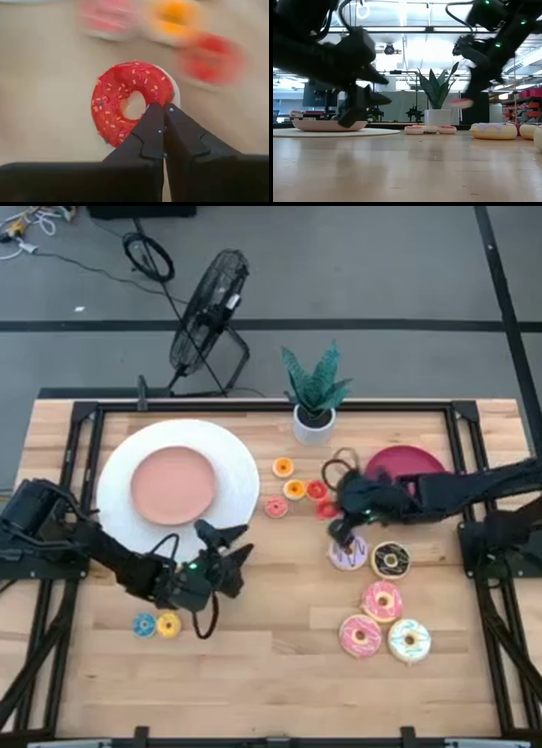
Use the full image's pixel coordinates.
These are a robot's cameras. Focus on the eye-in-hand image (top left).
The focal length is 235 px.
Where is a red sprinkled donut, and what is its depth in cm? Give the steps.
Pixel: (125, 96)
Edge pixels: (94, 122), (163, 70)
Span in pixels = √((163 - 94)² + (122 - 70)²) = 86 px
Actual span ≈ 4.4 cm
Depth = focal length · actual span / span in pixels = 235 · 4.4 / 86 = 12.0 cm
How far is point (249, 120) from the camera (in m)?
0.188
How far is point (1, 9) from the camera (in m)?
0.242
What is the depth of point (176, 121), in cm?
8.5
